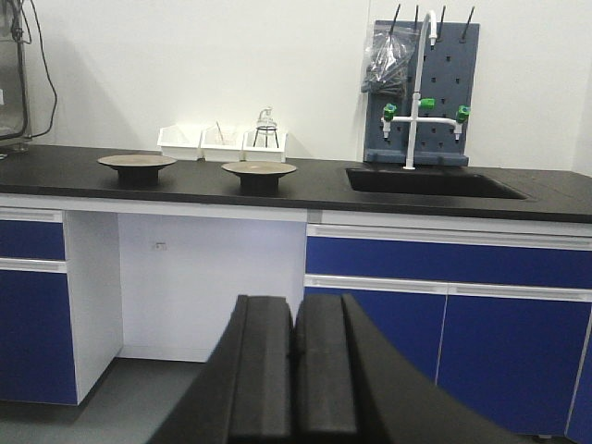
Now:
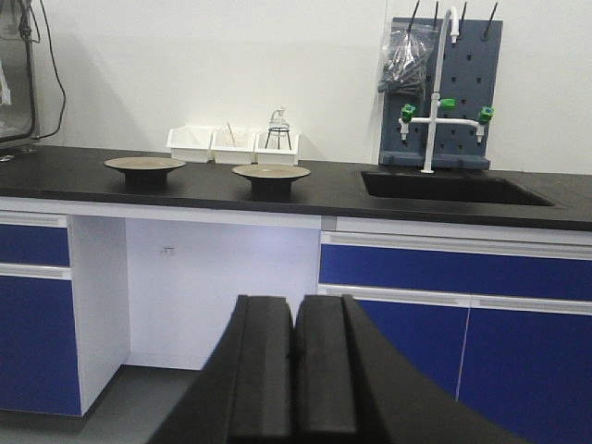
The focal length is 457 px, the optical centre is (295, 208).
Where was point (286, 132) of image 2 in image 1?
[273, 131]
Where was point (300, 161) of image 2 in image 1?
[287, 158]
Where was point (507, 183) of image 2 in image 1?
[484, 178]
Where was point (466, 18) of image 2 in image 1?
[445, 20]
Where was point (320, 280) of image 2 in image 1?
[306, 271]
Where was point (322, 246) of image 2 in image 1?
[308, 238]
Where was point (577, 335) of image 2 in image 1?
[548, 319]
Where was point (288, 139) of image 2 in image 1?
[275, 137]
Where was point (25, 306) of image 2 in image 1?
[21, 299]
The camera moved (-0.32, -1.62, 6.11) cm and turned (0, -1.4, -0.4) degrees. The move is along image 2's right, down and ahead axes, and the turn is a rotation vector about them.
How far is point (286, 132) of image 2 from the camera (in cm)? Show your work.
In image 1: (273, 131)
Lens distortion: small
With the camera's turn undone = (273, 131) rotated by (0, 1.4, 0.4) degrees = (285, 131)
Shift in x = 285 - 286 = -1 px, too small to triangulate
Depth by eye ≈ 169.8 cm
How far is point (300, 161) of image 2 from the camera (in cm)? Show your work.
In image 1: (287, 158)
Lens distortion: small
With the camera's turn undone = (287, 158) rotated by (0, 1.4, 0.4) degrees = (299, 158)
Shift in y = 158 - 161 = -3 px, too small to triangulate
Depth by eye ≈ 183.0 cm
